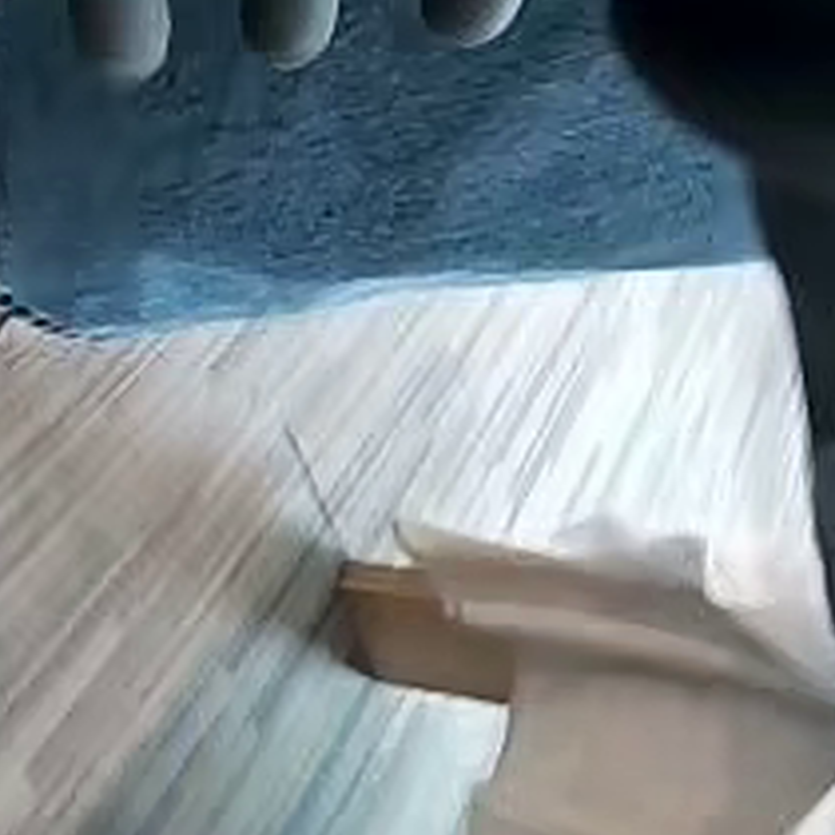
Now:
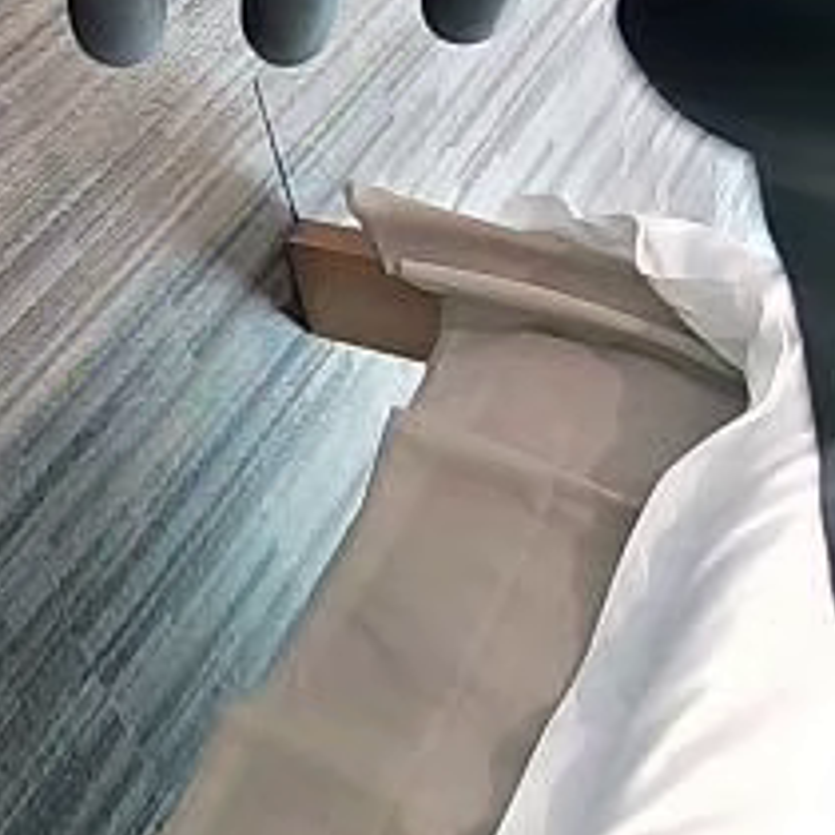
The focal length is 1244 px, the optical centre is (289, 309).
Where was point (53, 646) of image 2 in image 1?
out of view
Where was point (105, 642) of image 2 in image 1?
out of view
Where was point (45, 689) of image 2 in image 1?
out of view
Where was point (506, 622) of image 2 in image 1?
out of view
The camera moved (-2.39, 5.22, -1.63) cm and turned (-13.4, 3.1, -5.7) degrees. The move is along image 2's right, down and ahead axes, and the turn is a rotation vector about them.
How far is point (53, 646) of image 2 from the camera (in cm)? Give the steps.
Match in image 1: out of view, so can't triangulate
Estimated depth ~ 106.0 cm
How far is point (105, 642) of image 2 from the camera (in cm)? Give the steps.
Match in image 1: out of view, so can't triangulate
Estimated depth ~ 112.0 cm
